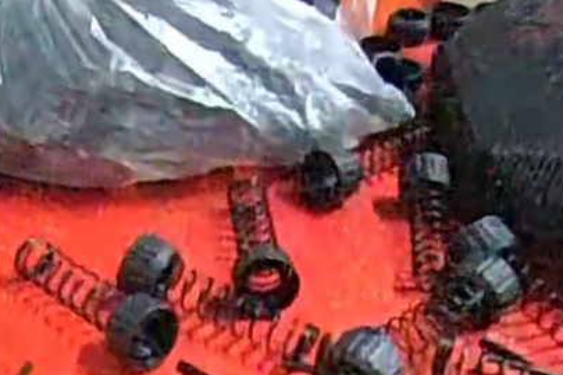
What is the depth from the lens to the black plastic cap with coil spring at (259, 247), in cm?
54.1
